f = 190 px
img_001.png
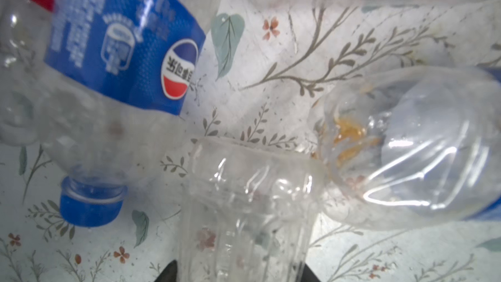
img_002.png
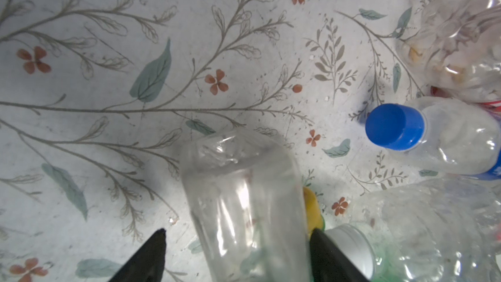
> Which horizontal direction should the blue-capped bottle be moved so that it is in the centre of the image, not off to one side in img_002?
Left.
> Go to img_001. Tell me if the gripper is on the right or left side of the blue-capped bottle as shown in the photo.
Right.
